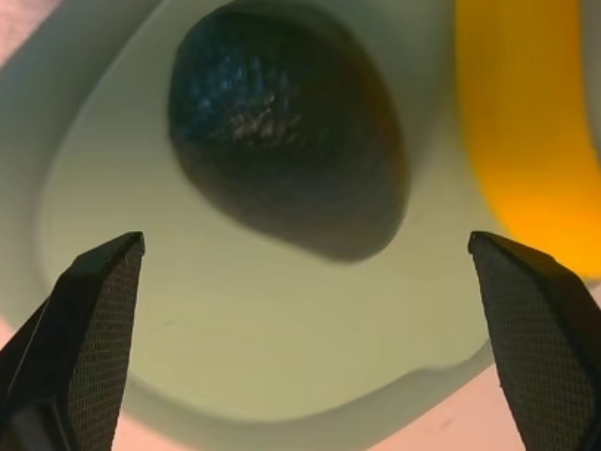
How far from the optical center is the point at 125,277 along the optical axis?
0.114m

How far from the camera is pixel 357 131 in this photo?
0.153 m

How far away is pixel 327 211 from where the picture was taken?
0.162 meters

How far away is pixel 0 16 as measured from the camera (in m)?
0.792

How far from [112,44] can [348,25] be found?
0.226 feet

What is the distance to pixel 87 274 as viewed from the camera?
0.334 ft

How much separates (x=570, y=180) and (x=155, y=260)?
13.7 cm

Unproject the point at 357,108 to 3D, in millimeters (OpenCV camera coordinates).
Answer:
(15, -31, 152)

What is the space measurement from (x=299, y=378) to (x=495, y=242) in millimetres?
123

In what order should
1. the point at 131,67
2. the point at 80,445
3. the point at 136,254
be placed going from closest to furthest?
1. the point at 80,445
2. the point at 136,254
3. the point at 131,67

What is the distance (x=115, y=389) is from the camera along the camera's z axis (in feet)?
0.344

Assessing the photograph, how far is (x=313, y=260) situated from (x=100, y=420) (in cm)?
11.7

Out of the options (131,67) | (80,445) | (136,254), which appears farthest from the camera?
(131,67)

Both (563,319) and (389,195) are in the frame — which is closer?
(563,319)

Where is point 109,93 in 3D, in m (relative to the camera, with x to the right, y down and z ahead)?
(-0.057, -0.039, 0.169)

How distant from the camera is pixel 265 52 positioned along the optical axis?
0.460ft

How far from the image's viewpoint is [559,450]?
0.092 metres

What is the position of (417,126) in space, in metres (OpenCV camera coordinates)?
(0.038, -0.032, 0.191)

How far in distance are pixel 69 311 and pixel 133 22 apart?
0.329 ft

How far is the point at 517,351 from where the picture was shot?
10.9cm

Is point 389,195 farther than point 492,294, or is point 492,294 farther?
point 389,195

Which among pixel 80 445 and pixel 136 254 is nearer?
pixel 80 445
